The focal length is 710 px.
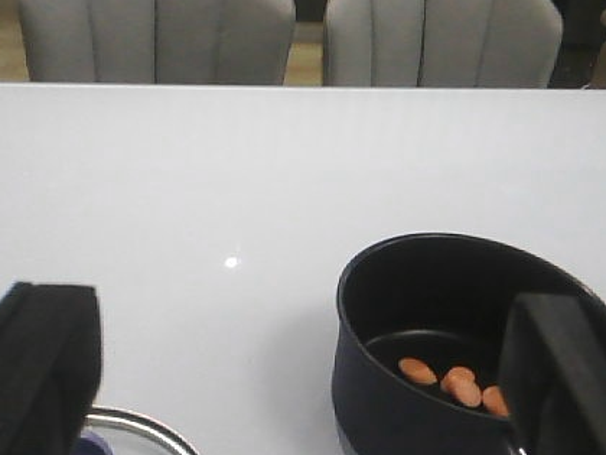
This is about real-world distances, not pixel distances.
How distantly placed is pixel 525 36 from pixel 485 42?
0.075m

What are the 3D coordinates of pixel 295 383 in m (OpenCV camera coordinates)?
(-0.005, 0.102, 0.475)

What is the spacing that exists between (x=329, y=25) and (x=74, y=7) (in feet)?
1.398

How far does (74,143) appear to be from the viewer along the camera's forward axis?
731 millimetres

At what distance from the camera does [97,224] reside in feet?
2.008

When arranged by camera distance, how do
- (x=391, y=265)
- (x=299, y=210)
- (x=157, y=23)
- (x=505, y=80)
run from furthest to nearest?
1. (x=505, y=80)
2. (x=157, y=23)
3. (x=299, y=210)
4. (x=391, y=265)

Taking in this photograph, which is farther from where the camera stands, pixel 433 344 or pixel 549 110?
pixel 549 110

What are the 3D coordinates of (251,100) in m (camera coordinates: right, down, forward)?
(-0.064, -0.158, 0.874)

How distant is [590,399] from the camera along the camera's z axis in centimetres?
8.4

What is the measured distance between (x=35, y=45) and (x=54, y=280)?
0.702m

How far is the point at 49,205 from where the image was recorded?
63.1 centimetres

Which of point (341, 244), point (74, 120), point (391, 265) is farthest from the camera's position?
point (74, 120)

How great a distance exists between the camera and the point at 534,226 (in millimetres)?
681

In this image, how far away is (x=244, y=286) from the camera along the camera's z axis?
557mm

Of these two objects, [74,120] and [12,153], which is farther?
[74,120]

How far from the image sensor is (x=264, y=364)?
0.488 metres

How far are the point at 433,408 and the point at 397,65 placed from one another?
1.063 m

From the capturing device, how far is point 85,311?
0.322 feet

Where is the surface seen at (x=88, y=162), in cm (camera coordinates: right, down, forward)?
(-21.3, -6.5, 70.2)

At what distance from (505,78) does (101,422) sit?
3.628 feet

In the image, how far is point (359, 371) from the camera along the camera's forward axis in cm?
40.0

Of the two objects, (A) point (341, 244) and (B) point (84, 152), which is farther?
(B) point (84, 152)

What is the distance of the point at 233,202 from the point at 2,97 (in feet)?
1.115
